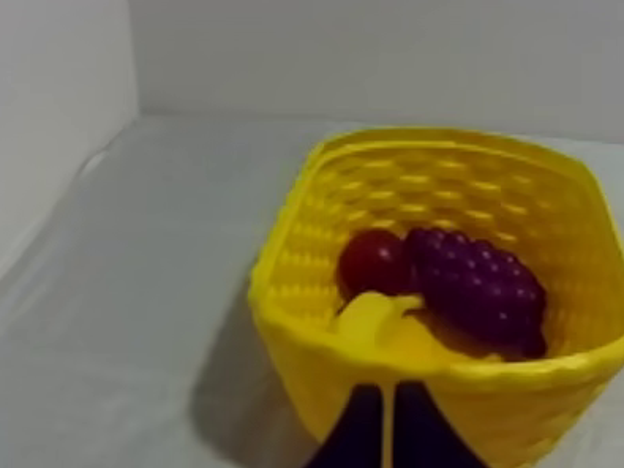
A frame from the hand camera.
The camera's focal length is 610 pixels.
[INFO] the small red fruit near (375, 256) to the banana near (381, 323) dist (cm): 4.7
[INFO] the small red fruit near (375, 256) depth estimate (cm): 40.2
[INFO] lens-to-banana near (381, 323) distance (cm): 37.8
